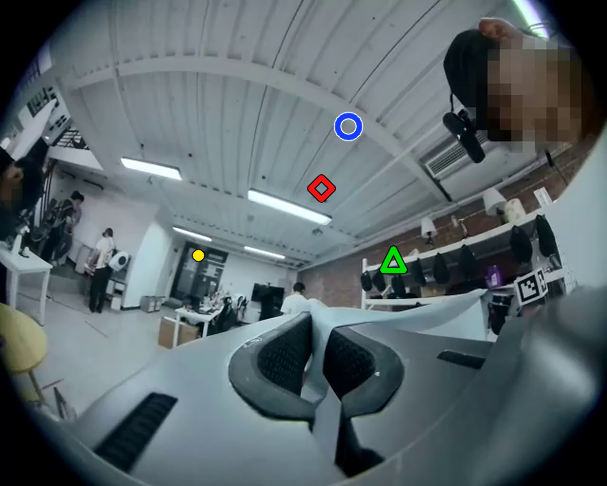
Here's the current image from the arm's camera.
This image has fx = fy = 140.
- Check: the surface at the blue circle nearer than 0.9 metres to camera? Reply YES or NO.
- NO
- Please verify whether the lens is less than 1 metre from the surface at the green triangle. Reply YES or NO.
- NO
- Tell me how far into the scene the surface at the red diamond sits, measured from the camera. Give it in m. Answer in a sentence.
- The camera's distance to the surface at the red diamond comes out to 2.05 metres.
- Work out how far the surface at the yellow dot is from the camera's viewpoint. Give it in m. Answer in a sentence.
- The surface at the yellow dot lies at roughly 4.14 metres from the camera.
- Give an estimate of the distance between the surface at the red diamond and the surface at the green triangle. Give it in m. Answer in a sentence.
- Between the surface at the red diamond and the surface at the green triangle, the distance is 1.65 metres.
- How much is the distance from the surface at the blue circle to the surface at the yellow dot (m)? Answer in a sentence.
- Measured in 3D, the distance from the surface at the blue circle to the surface at the yellow dot is 5.29 metres.
